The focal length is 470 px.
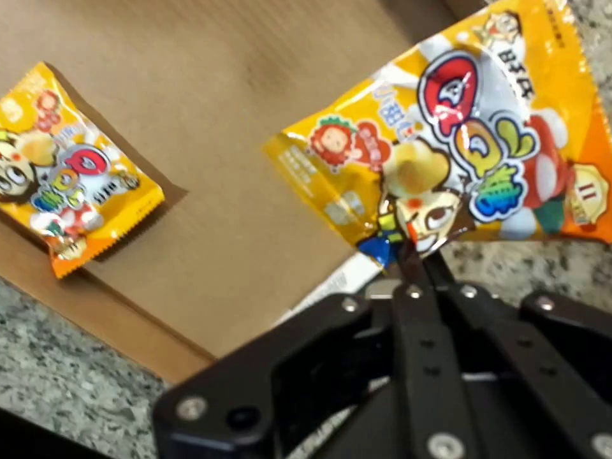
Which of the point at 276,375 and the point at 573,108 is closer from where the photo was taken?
the point at 276,375

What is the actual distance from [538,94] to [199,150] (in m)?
0.24

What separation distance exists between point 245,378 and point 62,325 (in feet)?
1.10

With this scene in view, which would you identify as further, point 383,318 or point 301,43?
point 301,43

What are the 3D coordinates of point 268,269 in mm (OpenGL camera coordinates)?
(-28, -31, -363)

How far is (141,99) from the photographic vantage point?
313mm

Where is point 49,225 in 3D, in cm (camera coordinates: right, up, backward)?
(-17.1, 0.3, -32.5)

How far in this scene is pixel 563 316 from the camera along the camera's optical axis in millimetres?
112

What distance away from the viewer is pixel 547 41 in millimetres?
127

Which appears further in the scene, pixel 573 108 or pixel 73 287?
pixel 73 287

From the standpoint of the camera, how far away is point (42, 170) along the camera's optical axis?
30.9 centimetres

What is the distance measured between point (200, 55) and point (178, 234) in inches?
4.97

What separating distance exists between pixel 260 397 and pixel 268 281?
0.28 metres

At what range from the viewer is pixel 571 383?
0.271ft

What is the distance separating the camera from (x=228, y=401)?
0.288 ft

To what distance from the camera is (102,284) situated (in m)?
0.36

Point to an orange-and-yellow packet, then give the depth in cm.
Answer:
(471, 134), 13.8 cm

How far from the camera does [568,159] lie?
13.4 centimetres
